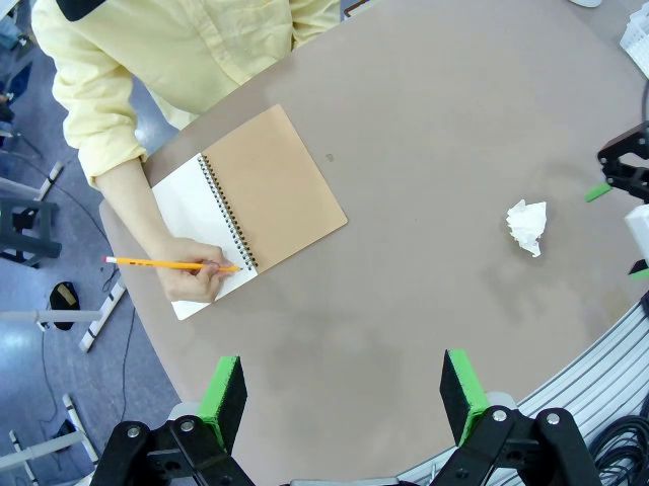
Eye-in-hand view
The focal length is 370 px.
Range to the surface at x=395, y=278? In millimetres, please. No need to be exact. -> 451
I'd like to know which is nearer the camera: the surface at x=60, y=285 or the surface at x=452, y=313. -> surface at x=452, y=313
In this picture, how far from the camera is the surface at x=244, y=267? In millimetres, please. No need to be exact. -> 490
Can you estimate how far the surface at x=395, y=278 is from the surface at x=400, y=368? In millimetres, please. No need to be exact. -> 113
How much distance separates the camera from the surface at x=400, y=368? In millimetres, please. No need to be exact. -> 438
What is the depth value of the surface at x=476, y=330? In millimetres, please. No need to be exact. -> 423
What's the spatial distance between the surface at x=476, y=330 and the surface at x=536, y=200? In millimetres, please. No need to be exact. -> 187
